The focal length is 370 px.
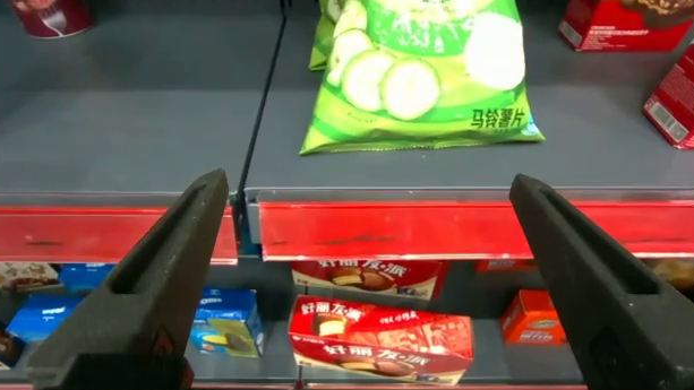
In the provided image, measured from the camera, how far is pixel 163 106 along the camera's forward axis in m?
0.289

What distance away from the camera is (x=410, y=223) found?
0.754 ft

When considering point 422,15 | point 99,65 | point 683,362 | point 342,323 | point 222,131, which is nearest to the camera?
point 683,362

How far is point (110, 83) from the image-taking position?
12.25 inches

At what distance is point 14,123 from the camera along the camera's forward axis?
0.908ft

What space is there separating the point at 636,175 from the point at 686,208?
0.035m

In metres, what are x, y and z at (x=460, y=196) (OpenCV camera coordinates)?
(0.071, 0.001, 0.231)

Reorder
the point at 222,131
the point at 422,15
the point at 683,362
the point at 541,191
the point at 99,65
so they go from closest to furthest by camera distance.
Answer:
the point at 683,362
the point at 541,191
the point at 422,15
the point at 222,131
the point at 99,65

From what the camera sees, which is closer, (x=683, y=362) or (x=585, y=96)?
(x=683, y=362)

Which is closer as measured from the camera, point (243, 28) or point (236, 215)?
point (236, 215)

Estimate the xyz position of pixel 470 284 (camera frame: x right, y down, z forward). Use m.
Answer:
(0.202, 0.147, 0.606)

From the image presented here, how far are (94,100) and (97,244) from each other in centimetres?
13.0

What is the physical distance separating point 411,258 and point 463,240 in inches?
1.38

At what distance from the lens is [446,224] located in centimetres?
23.2

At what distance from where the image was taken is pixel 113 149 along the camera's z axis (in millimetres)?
256

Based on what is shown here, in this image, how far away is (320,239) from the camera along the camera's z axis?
23.1cm

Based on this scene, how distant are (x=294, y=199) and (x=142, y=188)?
98 mm

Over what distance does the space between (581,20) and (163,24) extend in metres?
0.413

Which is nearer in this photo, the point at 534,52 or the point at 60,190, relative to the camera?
the point at 60,190

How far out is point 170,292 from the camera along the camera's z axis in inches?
3.12

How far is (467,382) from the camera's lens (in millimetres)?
525

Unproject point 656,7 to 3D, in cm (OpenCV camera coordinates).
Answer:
(26.9, -16.4, 32.0)

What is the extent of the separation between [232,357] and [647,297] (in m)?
0.558
